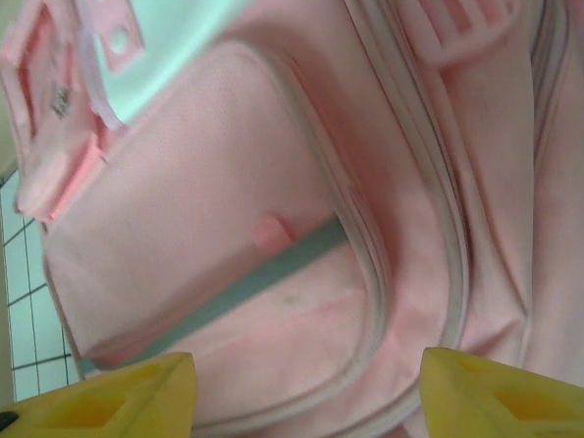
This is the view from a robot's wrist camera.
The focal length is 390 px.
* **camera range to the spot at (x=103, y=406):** 3 inches
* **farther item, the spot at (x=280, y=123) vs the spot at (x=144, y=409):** The spot at (x=280, y=123)
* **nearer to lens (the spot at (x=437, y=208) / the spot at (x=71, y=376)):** The spot at (x=437, y=208)
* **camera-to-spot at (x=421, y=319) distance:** 5 inches
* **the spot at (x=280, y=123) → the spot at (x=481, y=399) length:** 4 inches
